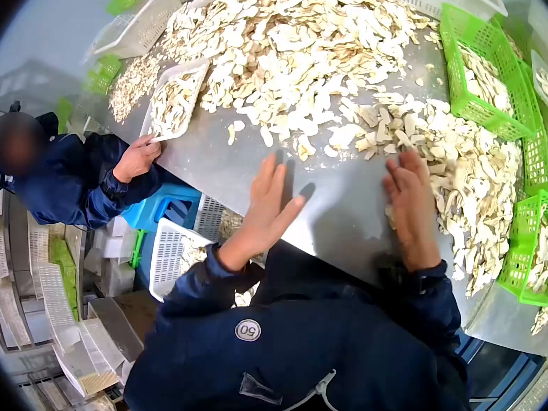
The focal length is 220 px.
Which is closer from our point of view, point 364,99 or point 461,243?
point 461,243

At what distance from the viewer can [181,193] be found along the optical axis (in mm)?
992

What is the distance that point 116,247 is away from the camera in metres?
1.340

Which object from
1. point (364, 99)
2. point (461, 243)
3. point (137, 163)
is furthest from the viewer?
point (137, 163)

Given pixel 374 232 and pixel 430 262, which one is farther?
pixel 374 232

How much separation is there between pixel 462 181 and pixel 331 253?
28.3 centimetres

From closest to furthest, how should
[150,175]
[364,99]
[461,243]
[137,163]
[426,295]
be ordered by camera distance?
[426,295] < [461,243] < [364,99] < [137,163] < [150,175]

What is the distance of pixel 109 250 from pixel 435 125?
6.430ft

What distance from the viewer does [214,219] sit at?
3.646 feet

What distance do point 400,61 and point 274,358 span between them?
584 mm

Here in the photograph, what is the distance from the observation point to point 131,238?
1.472 m

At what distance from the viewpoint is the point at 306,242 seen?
378 millimetres

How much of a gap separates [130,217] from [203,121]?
2.298 feet

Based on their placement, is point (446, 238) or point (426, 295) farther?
point (446, 238)

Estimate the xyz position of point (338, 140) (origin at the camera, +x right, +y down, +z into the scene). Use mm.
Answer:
(119, -122, 375)

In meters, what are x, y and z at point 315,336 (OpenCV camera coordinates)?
(0.044, 0.147, 0.205)

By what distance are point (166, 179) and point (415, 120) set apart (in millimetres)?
977

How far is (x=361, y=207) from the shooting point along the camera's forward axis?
0.351 metres

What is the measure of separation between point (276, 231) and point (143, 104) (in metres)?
0.692

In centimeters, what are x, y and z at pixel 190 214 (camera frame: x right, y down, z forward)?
(-45.8, 5.0, 112.0)

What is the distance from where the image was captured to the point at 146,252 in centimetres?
161.0

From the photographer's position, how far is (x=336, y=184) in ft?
1.220

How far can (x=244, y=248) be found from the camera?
31.3 cm
